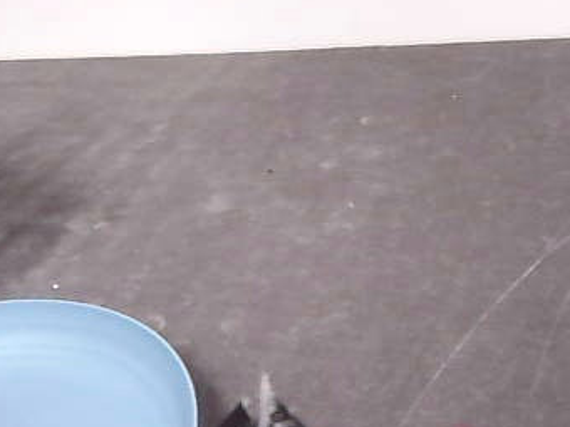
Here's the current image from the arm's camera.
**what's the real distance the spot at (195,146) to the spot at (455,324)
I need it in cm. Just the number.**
28.7

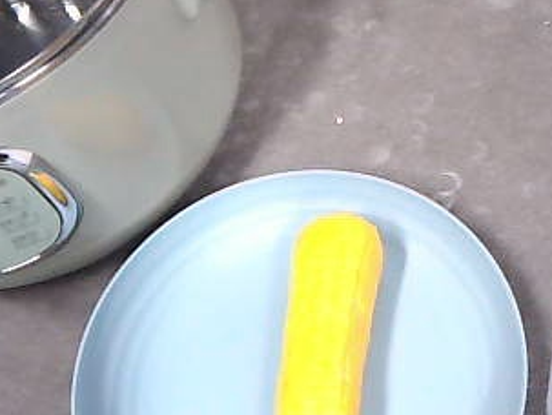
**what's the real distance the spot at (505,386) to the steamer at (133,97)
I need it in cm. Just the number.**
20.0

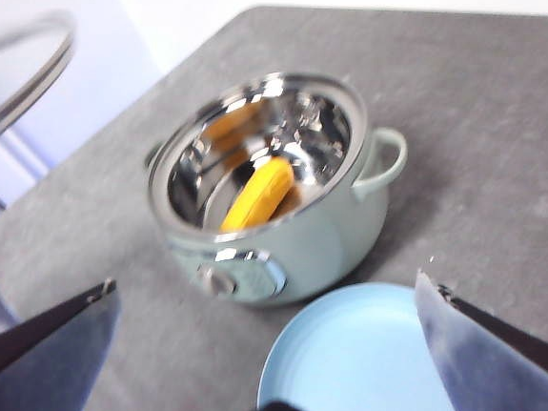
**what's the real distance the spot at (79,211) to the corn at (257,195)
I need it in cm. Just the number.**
39.0

